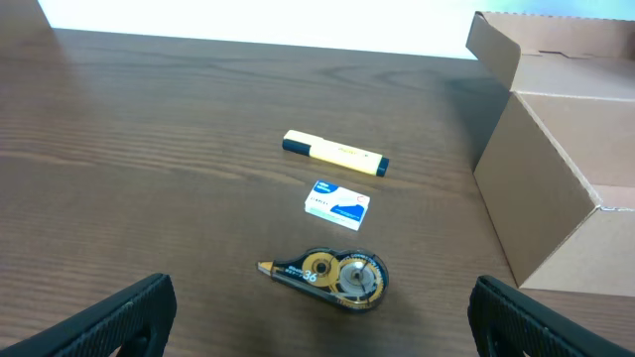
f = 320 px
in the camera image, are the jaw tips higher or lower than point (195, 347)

The jaw tips are higher in the camera image.

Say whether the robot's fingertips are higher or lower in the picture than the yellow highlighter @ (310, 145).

The robot's fingertips are lower in the picture.

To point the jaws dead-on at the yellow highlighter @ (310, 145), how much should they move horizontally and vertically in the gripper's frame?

You'd move 1.1 centimetres left and 4.8 centimetres down.

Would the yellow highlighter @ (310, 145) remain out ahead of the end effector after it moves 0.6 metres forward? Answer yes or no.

No.

